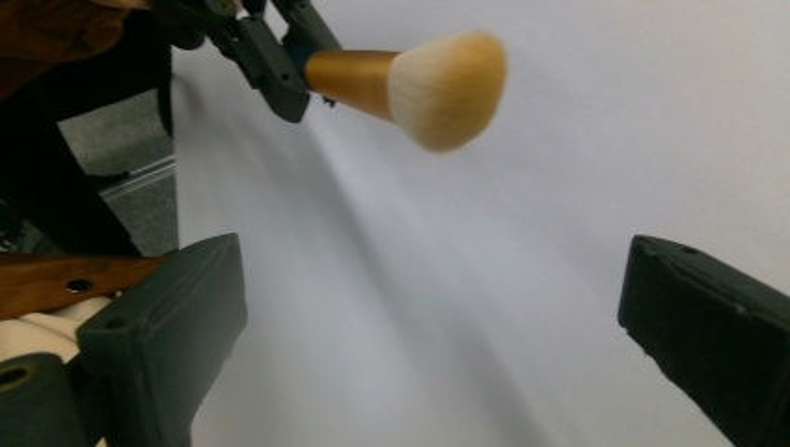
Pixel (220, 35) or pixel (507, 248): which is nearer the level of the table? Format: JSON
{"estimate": "pixel (507, 248)"}

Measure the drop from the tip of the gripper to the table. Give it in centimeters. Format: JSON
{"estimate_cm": 8.0}

